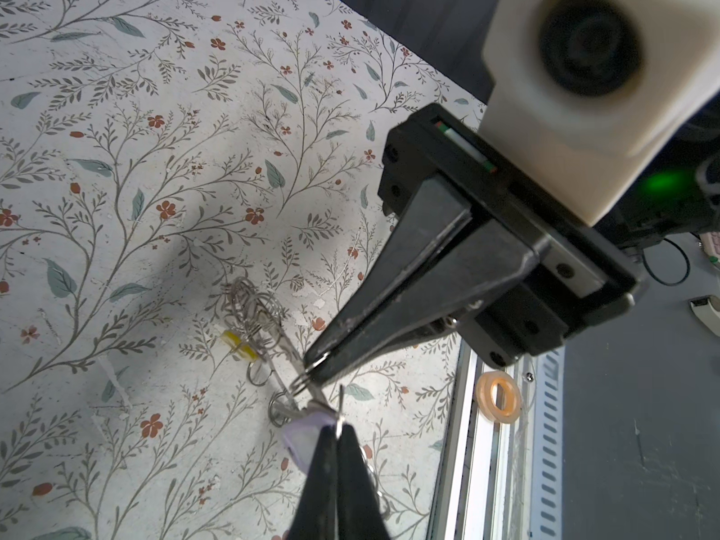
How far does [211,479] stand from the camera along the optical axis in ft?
0.685

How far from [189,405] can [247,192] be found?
0.183 m

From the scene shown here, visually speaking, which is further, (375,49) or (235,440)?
(375,49)

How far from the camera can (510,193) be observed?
11.3 cm

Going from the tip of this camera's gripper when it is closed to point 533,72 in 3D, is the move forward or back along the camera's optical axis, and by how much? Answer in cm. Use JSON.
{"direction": "back", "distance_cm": 2.6}

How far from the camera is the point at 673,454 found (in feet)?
1.341

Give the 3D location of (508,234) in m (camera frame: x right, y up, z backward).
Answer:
(0.048, 0.011, -0.104)

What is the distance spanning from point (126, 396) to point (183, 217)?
0.140 meters

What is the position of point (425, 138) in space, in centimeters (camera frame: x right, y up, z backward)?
(2.5, 4.8, -12.1)

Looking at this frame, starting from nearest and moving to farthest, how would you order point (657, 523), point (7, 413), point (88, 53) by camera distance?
point (7, 413) < point (88, 53) < point (657, 523)

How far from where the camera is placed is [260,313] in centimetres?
26.0

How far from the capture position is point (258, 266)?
0.895 feet

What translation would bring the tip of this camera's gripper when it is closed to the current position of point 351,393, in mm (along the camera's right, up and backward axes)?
(0, -52, -177)

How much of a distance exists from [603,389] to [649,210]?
300mm

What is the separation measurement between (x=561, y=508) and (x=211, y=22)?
621 mm

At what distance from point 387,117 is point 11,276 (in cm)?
40.5

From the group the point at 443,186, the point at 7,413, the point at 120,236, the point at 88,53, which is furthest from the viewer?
the point at 88,53

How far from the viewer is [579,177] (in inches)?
4.04

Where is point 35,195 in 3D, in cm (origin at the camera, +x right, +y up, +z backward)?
(-25.5, 5.5, -21.7)

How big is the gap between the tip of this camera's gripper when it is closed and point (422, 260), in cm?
6.3

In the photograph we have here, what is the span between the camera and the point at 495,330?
0.141 meters

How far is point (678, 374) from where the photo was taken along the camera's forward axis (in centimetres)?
46.9

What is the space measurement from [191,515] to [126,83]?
1.161ft

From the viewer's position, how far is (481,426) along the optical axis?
12.40 inches

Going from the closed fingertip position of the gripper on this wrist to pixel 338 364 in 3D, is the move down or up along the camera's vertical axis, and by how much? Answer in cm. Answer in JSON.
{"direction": "up", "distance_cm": 2.1}

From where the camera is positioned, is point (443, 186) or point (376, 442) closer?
point (443, 186)

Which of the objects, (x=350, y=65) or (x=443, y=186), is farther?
(x=350, y=65)
